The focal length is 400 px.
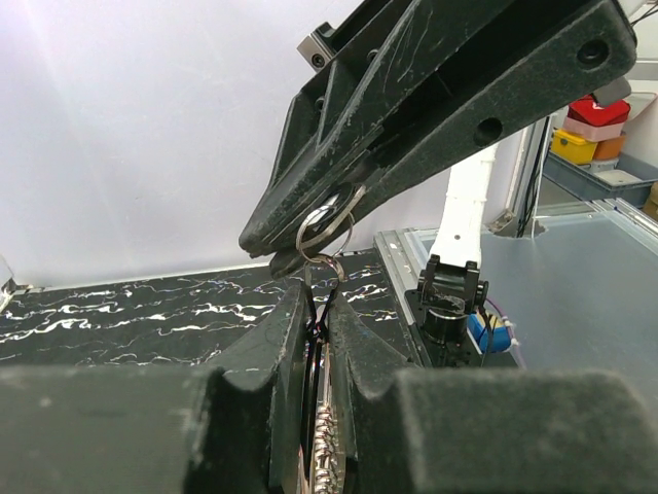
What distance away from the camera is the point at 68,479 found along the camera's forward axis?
0.093ft

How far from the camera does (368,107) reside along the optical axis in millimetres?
111

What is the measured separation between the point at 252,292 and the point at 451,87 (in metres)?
0.648

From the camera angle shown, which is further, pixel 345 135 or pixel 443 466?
pixel 345 135

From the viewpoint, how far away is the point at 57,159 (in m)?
0.680

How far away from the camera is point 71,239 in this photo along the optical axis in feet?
2.540

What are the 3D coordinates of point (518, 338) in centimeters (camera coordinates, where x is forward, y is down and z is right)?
(60.5, 13.3, 29.8)

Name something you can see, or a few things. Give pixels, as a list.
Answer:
- keyring [325,221]

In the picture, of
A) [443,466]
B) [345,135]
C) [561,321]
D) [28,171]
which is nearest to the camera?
[443,466]

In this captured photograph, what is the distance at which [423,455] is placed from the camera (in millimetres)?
32

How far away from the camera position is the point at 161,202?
744 millimetres

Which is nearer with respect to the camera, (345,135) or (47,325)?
(345,135)

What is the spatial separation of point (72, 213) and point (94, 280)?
0.512 feet

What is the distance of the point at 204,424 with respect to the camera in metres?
0.036

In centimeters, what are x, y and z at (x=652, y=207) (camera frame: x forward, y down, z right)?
(219.5, -23.4, 182.6)

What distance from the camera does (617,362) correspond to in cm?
55.8

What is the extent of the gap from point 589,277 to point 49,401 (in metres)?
0.841

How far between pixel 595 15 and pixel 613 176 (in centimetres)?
276.7
